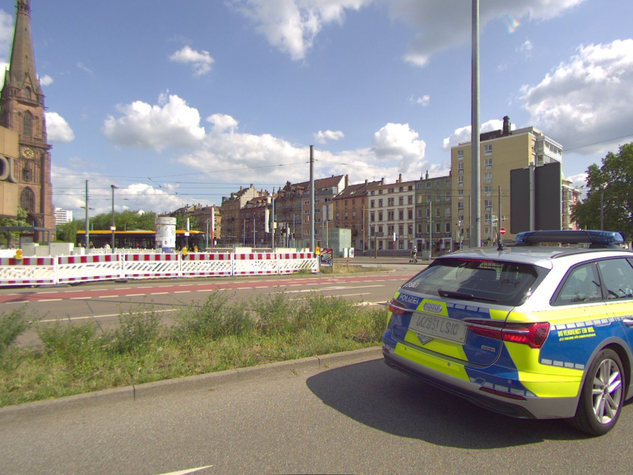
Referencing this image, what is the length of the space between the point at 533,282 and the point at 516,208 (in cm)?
742

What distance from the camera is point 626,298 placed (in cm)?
348

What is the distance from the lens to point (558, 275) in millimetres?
3249

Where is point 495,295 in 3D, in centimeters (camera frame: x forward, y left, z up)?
(348, -160, -49)

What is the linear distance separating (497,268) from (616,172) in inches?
3420

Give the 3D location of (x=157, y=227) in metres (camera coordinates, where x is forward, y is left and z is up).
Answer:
(20.92, 8.56, 0.51)

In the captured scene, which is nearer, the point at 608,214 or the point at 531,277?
the point at 531,277

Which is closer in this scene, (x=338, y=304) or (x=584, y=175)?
(x=338, y=304)

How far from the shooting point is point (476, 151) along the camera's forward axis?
8124 mm

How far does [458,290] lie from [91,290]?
11510 mm

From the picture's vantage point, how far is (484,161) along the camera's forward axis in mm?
79694

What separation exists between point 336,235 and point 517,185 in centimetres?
4784

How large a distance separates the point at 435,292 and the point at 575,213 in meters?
82.7

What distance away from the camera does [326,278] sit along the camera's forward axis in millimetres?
15804

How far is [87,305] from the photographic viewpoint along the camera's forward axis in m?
9.19

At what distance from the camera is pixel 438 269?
13.4 ft

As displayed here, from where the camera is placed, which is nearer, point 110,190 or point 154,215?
point 154,215

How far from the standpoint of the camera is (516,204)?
9.75m

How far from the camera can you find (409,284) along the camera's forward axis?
12.3 ft

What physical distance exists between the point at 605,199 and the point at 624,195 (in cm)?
273

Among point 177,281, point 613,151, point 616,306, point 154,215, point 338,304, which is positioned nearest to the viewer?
point 616,306

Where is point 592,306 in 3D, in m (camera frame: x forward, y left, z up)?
(3.22, -2.28, -0.55)

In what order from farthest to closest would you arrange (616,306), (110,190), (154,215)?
(110,190) → (154,215) → (616,306)
